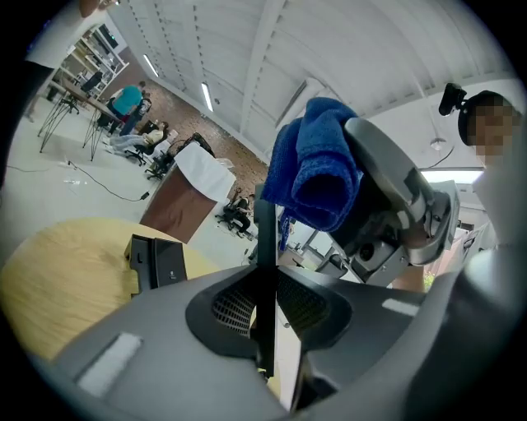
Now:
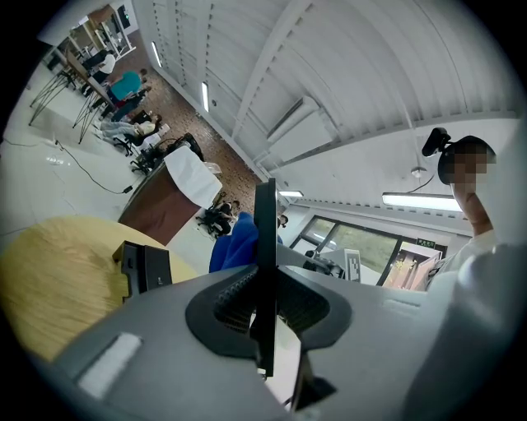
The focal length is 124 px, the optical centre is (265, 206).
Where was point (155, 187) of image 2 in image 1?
[169, 187]
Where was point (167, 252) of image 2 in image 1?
[180, 244]
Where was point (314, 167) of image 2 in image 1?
hidden
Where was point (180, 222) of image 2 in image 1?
[198, 219]
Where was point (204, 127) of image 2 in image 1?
[211, 127]
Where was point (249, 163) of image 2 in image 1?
[260, 156]
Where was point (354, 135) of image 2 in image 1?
[365, 111]
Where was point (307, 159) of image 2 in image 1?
hidden
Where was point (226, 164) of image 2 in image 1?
[238, 160]
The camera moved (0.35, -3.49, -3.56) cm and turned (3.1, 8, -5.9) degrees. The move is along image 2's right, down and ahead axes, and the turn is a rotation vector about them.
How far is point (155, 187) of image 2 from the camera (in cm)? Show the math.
In image 1: (169, 187)
Lens distortion: too large to triangulate
Depth ≈ 65.3 cm
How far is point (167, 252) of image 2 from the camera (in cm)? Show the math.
In image 1: (180, 244)
Lens distortion: too large to triangulate
Depth ≈ 26.1 cm
